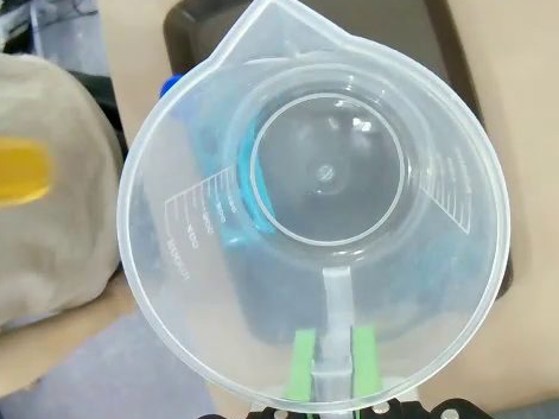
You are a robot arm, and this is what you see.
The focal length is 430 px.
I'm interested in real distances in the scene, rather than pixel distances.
What's the distance between point (369, 404) and point (100, 39)? Round it.
Approximately 67 inches.
Is it point (184, 234) or point (369, 404) that's farther from the camera?
Point (184, 234).
What depth would a depth sensor at the camera report for point (521, 278)? Round it.
Approximately 16 inches.
